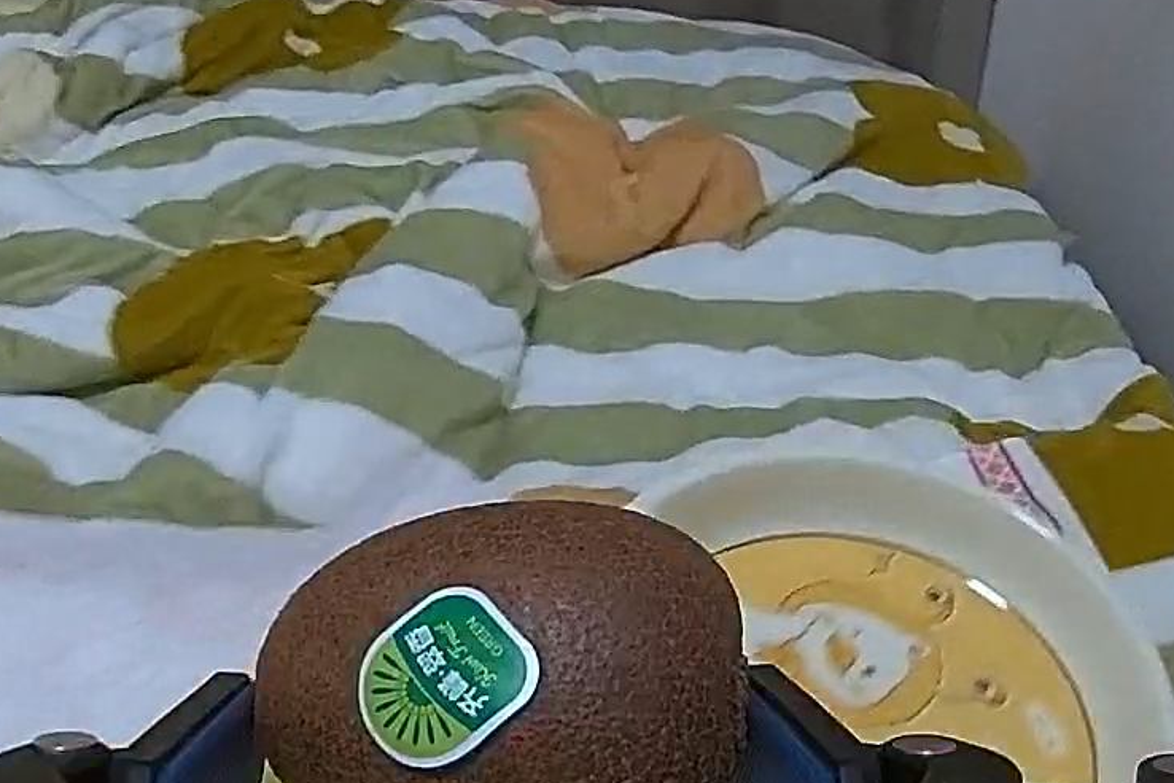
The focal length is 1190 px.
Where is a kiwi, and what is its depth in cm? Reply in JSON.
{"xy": [500, 718], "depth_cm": 12.7}
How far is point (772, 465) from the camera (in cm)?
40.7
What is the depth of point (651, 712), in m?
0.128
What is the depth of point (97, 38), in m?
1.078
